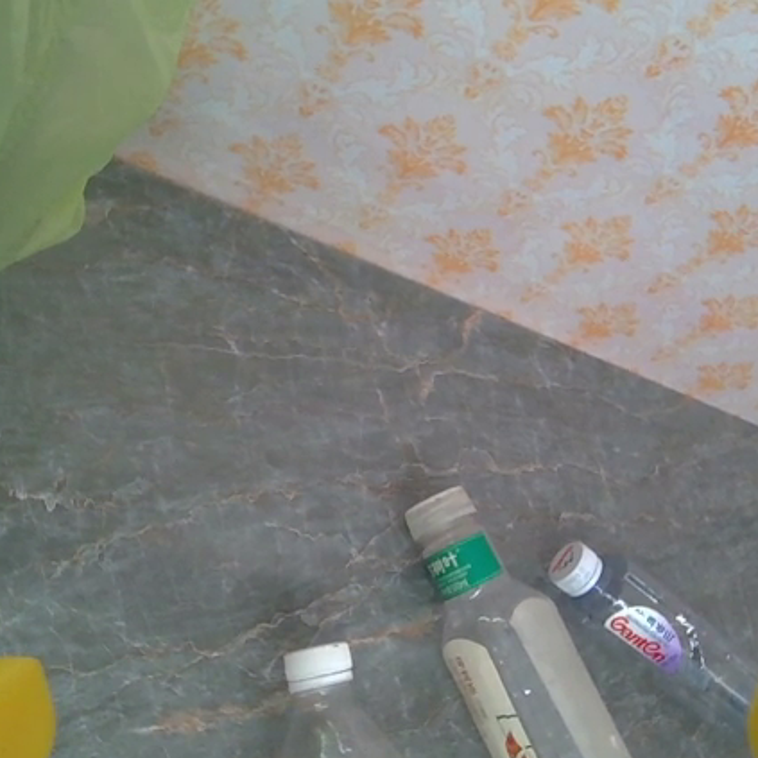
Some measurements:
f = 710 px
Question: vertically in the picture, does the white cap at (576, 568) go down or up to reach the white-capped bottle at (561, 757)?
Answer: Down.

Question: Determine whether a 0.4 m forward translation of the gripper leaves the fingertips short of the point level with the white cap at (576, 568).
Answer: No.

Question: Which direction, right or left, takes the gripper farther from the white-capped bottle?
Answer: Left.

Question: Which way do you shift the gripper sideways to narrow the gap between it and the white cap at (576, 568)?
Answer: Right.

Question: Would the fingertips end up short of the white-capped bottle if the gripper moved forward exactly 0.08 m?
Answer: Yes.

